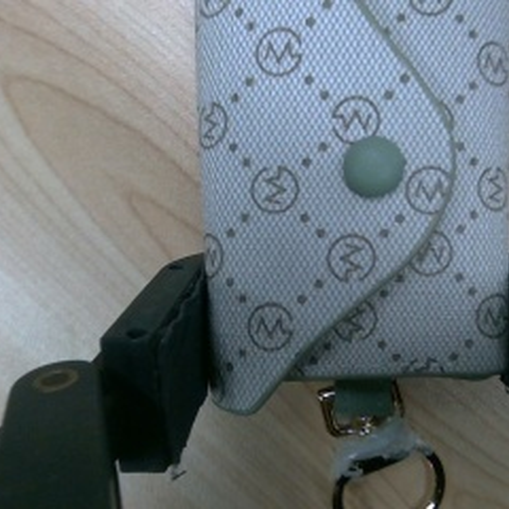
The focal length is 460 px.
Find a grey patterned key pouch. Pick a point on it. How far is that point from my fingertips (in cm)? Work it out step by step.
Where the fingertips would meet: at (353, 281), depth ≈ 11.2 cm
Grey patterned key pouch: at (357, 181), depth ≈ 7.2 cm
Ahead = object depth − fingertip depth = 7.2 − 11.2 = -4.0 cm
Right of the fingertips ≈ -0.3 cm
Down from the fingertips ≈ -1.8 cm
Distance = √(ahead² + right² + down²) = √((-4.0)² + (-0.3)² + (-1.8)²) = 4.4 cm
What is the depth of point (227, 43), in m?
0.072
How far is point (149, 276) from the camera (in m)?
0.110
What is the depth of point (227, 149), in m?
0.074
